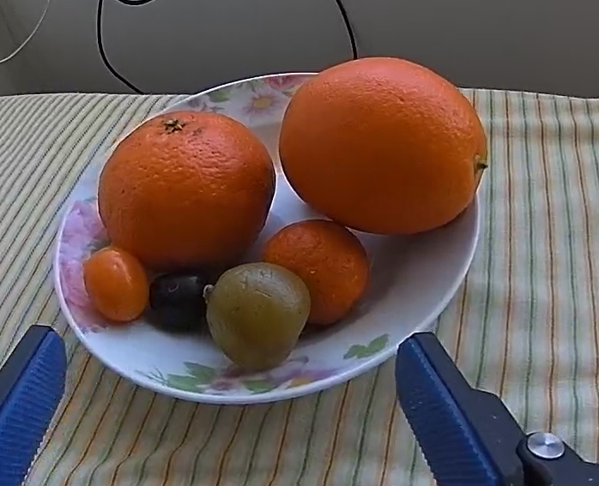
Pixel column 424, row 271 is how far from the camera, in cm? 18.7cm
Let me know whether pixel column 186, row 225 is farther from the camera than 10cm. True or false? true
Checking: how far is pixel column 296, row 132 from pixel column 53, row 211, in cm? 16.8cm
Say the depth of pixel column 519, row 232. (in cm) 22.0cm
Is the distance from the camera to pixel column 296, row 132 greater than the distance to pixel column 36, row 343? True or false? true
